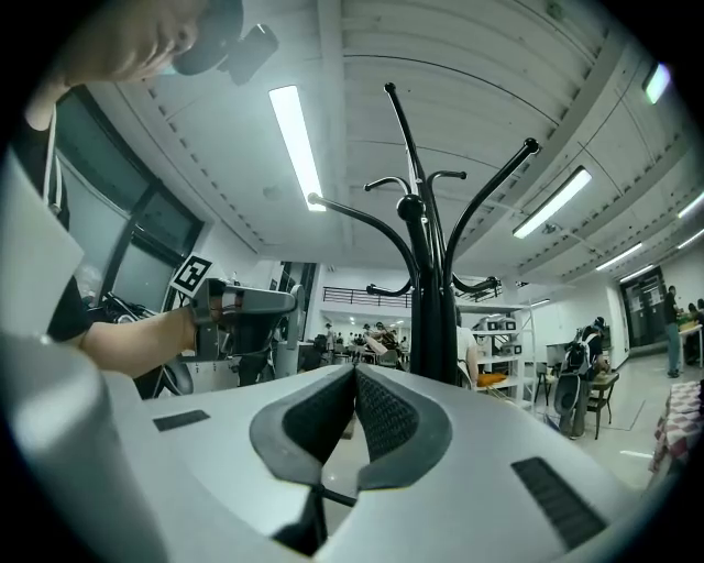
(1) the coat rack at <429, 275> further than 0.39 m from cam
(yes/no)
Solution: No.
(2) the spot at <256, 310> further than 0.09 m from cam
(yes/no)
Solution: Yes.
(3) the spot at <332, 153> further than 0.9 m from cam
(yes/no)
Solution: Yes.
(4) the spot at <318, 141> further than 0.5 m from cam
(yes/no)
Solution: Yes.
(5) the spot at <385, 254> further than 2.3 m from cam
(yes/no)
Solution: Yes.
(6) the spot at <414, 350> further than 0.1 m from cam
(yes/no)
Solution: Yes.
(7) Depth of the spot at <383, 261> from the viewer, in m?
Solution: 3.0 m.
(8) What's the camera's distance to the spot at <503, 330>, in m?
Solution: 2.1 m.
